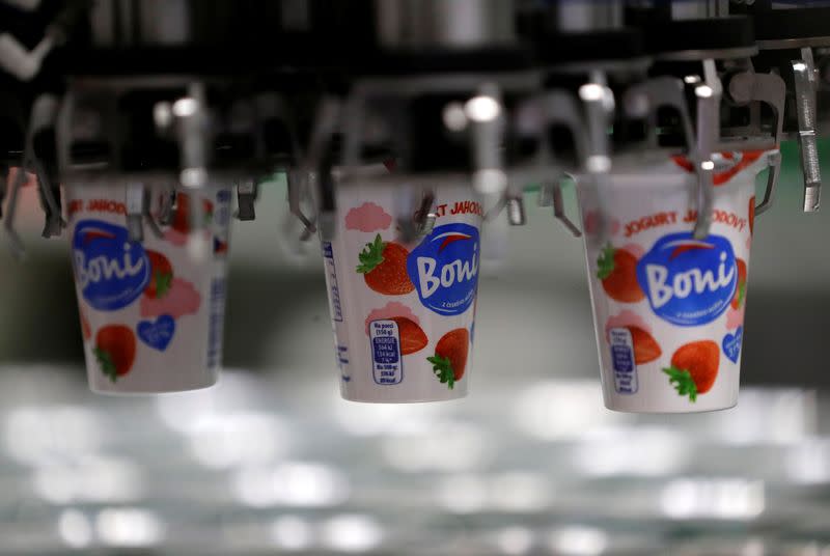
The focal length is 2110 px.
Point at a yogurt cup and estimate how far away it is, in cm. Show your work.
Location: (670, 282)
Opposite edges: (664, 411), (676, 158)
Span in the image = √((676 - 664)² + (411 - 158)²) = 253 px
Real span ≈ 9.0 cm
Distance = focal length × real span / span in the image = 2110 × 9.0 / 253 = 75.1 cm
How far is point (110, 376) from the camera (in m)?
0.79
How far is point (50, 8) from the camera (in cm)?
66.9
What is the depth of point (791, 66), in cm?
73.5
